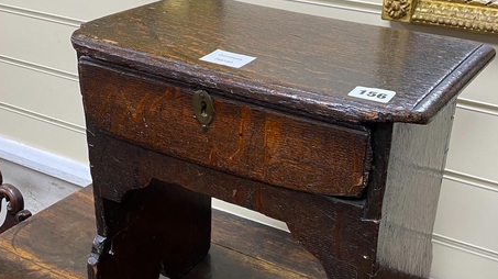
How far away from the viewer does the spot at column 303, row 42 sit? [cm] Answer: 101.3 cm
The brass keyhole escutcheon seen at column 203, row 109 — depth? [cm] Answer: 93.6 cm
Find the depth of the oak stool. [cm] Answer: 92.3 cm
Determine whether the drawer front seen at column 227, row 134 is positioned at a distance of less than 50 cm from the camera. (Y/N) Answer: N
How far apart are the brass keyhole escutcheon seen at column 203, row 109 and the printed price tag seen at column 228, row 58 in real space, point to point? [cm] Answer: 5.6 cm
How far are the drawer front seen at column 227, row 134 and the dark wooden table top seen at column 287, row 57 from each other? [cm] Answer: 10.2 cm
